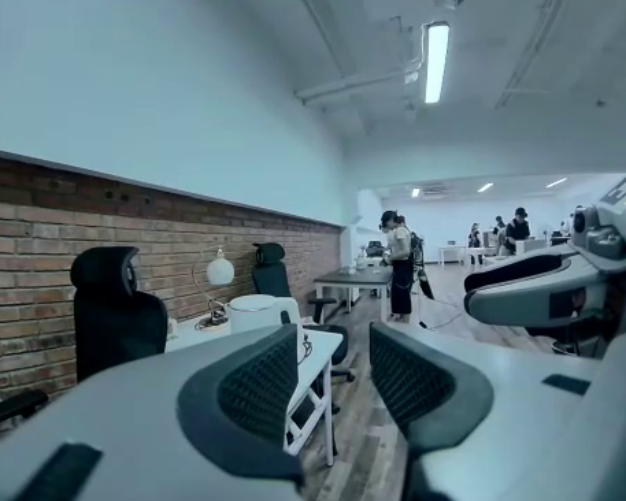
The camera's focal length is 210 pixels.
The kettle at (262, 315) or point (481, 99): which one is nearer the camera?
Should be the kettle at (262, 315).
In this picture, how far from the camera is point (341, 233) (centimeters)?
I'd estimate 332 cm.
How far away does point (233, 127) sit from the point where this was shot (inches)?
Looks like 44 in.
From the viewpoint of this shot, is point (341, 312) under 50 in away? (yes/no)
No.
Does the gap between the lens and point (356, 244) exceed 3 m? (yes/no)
Yes.
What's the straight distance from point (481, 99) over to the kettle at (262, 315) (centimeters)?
Close to 372 cm.
